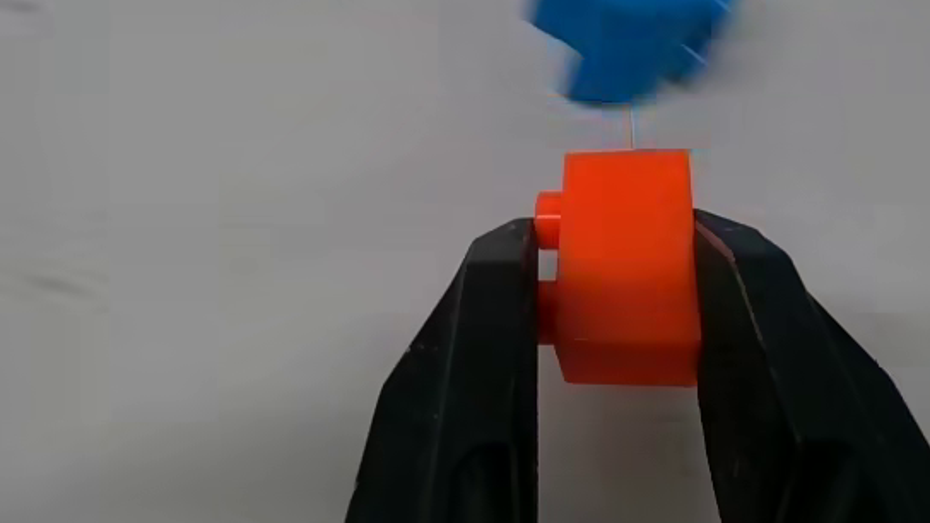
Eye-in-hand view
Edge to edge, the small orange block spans 0.017 meters.
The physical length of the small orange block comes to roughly 0.031 meters.
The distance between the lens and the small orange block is 0.084 meters.
